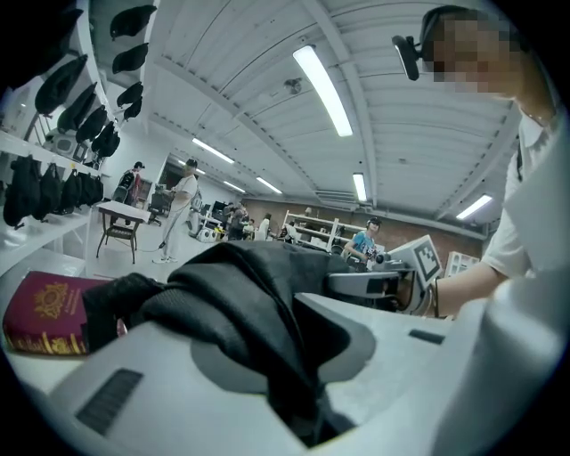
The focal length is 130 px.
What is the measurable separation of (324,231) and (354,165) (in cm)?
230.3

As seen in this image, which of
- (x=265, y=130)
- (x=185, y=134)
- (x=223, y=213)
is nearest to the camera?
(x=265, y=130)

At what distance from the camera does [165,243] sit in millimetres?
1682

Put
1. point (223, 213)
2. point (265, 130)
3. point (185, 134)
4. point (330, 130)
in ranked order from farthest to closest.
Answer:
1. point (223, 213)
2. point (185, 134)
3. point (265, 130)
4. point (330, 130)

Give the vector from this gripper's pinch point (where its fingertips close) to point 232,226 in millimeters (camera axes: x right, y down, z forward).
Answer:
(-1850, -78, 4466)

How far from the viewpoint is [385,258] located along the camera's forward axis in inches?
7.83

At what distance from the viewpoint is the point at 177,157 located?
4.028 meters

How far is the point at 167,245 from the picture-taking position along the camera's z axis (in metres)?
1.689

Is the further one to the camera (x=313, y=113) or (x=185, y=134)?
(x=185, y=134)

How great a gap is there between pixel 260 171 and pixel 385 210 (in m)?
4.288

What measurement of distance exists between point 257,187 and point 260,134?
9.477 feet

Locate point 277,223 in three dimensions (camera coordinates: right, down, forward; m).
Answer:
(-0.248, -0.162, 5.065)

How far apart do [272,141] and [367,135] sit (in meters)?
1.926

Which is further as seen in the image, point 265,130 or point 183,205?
point 265,130

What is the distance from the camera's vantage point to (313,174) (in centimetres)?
364.9

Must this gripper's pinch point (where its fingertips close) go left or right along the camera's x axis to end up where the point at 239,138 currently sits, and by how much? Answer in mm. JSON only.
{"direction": "left", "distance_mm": 1093}

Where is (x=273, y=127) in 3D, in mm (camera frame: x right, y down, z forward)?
(-195, -1937, 2251)

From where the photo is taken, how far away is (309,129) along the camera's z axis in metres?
2.059

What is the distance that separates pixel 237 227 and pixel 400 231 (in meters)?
5.299

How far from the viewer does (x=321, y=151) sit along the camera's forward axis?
259.0 cm

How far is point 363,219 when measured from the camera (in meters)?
3.923

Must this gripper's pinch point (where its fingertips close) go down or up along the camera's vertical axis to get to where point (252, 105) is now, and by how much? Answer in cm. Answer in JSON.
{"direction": "up", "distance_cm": 201.0}

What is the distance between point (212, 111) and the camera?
2.011 metres

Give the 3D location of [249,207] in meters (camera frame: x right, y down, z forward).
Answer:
(-1.454, -0.829, 5.579)

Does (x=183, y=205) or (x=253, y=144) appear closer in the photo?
(x=183, y=205)

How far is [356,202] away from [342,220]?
2.437ft

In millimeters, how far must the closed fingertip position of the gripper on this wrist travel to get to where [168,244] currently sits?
2407
